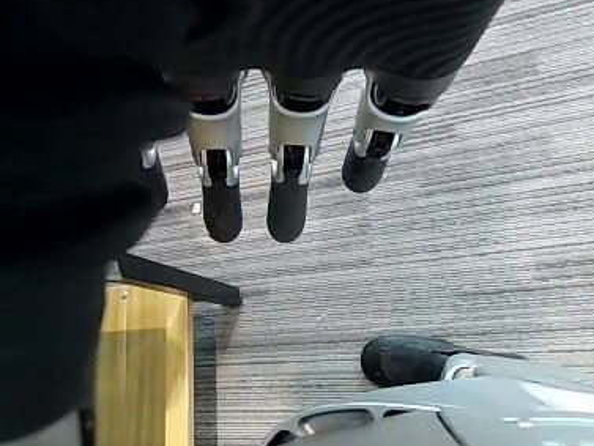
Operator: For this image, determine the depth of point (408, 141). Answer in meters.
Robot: 0.583 meters.
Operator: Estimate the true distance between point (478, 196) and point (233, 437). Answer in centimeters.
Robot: 40.9 centimeters.
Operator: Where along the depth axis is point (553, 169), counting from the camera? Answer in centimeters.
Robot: 53.0 centimeters.
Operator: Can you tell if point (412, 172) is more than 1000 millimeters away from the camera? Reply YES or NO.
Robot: NO.
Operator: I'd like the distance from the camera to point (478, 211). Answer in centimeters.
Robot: 54.3 centimeters.
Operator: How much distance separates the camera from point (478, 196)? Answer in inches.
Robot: 21.5 inches.
